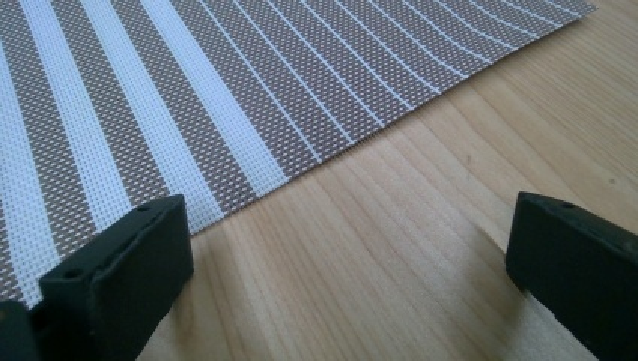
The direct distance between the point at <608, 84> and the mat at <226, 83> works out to 15 cm.
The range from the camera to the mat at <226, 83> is 13 cm.
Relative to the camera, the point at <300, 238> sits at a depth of 10 cm.
